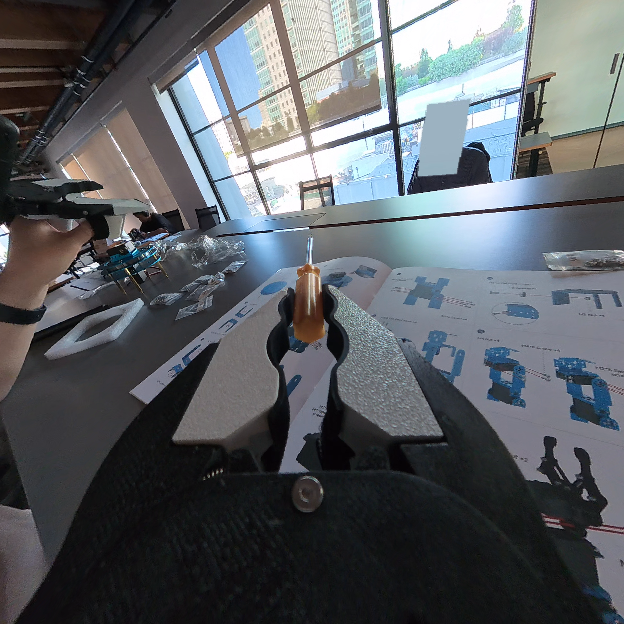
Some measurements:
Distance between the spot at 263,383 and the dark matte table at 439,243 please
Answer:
~37.8 cm
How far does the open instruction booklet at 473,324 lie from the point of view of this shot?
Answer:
~23.2 cm
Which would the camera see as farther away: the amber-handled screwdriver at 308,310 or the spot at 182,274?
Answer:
The spot at 182,274
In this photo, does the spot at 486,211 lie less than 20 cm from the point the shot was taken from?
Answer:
No
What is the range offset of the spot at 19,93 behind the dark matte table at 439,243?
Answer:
~402.0 cm
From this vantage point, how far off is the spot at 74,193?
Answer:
~40.5 cm
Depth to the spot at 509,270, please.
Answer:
~27.8 cm
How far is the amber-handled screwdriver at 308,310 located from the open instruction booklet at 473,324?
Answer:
~17.6 cm
